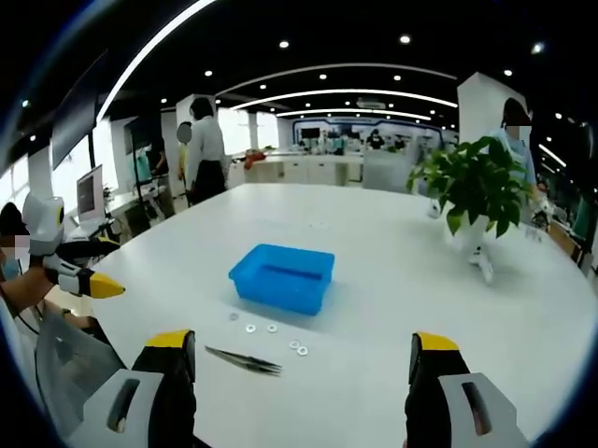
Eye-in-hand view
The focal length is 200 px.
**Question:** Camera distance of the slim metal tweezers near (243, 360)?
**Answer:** 23.0 cm

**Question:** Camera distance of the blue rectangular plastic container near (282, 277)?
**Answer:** 39.3 cm

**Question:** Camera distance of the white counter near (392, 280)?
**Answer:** 37.0 cm

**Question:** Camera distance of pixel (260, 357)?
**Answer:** 23.7 cm

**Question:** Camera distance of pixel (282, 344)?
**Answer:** 25.8 cm

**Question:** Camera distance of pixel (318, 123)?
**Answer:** 480.4 cm

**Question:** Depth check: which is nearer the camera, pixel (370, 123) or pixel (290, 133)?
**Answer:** Pixel (370, 123)

